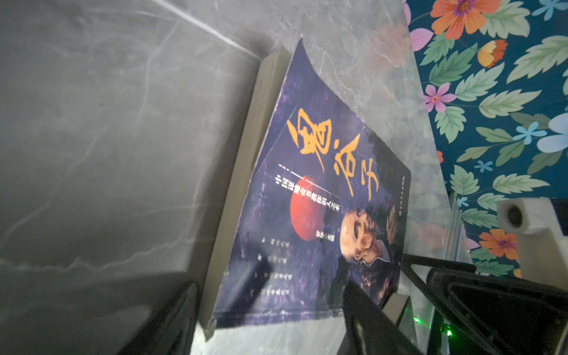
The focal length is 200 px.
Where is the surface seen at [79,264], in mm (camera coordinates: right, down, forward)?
(-72, 30, 74)

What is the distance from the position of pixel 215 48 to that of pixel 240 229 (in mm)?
96

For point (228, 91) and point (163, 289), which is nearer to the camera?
point (163, 289)

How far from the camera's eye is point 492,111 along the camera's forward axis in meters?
0.380

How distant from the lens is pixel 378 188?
19.2 cm

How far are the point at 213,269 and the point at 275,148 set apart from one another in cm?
6.6

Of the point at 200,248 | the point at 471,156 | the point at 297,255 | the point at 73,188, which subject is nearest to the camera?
the point at 73,188

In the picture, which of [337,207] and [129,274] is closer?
[129,274]

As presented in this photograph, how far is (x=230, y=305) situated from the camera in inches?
3.68

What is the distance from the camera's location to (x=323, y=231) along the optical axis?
13.9cm

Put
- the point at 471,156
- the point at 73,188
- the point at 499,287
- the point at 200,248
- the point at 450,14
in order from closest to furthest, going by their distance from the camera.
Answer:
the point at 73,188, the point at 200,248, the point at 499,287, the point at 450,14, the point at 471,156

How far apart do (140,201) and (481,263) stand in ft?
2.622

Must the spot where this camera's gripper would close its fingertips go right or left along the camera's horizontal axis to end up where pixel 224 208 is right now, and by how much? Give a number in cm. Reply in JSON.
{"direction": "left", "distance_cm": 2.6}

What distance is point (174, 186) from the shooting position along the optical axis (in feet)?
0.315

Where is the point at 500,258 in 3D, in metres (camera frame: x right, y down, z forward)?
(0.580, 0.186, 0.503)

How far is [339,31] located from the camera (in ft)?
0.653

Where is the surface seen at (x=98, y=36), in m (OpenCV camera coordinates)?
(-0.071, -0.055, 0.081)

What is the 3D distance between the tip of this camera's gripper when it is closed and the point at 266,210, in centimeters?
3.8

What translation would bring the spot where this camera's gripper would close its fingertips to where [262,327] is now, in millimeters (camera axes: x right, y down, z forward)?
(-5, 34, 28)

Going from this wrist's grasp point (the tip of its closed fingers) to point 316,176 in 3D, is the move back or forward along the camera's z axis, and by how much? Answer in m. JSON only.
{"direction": "forward", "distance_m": 0.042}

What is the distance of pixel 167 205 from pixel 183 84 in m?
0.057

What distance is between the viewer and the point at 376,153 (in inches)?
7.47

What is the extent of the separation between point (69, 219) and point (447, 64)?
56.4 cm

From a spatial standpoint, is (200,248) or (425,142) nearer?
(200,248)

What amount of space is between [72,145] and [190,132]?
0.044 meters

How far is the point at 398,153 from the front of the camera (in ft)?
0.908

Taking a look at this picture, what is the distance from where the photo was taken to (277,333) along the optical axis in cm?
12.9
